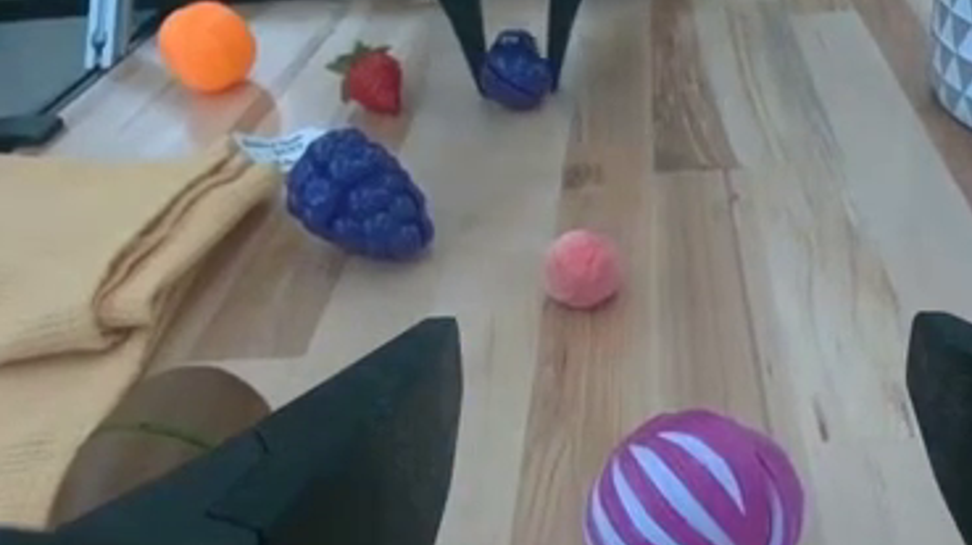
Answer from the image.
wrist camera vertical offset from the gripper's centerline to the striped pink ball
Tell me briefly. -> Should be 7.8 cm down.
